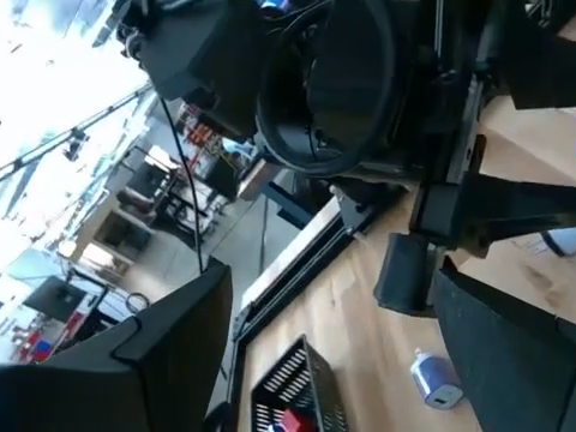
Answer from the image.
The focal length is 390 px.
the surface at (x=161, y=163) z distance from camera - 4.30 m.
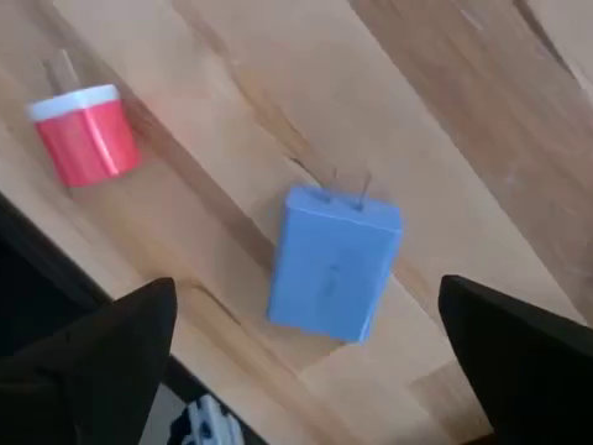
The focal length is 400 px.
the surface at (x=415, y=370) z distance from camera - 0.21 m.
